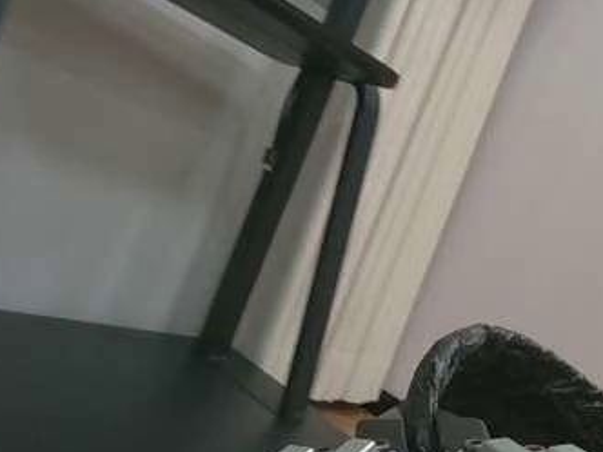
Operator: How far away from the viewer does point (204,423) sit? Tell me briefly.
Robot: Depth: 0.90m.
Operator: how far is it point (204,423) to point (429,42)
Answer in a sentence.
Robot: That's roughly 0.75m.
Operator: At what distance from the camera does point (598,97) appear? Answer in a sentence.
Robot: Its depth is about 1.31m.
Operator: closer to camera: point (53,29) or point (242,354)? Answer in a sentence.
Robot: Point (53,29) is in front.
